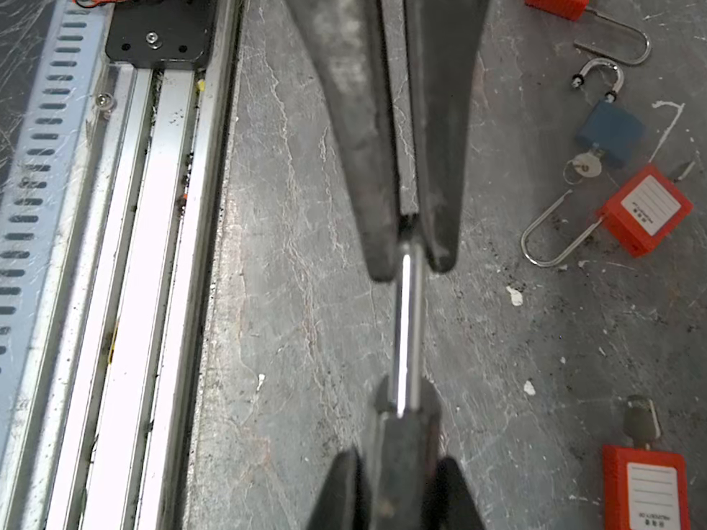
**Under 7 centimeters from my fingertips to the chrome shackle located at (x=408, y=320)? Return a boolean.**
true

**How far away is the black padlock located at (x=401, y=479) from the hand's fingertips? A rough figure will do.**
2 centimeters

